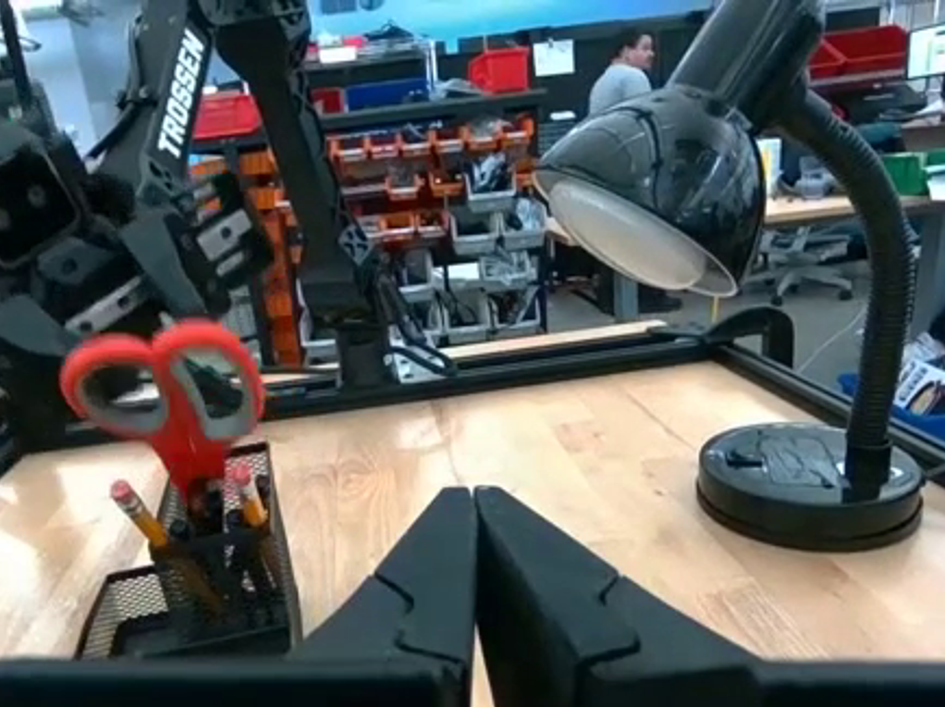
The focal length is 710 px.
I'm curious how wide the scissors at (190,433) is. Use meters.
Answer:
approx. 0.062 m
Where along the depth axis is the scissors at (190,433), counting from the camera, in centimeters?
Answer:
approx. 28.2 cm
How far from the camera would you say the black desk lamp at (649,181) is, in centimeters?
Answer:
approx. 34.3 cm
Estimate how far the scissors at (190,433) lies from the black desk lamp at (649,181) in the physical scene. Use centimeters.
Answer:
approx. 24.5 cm
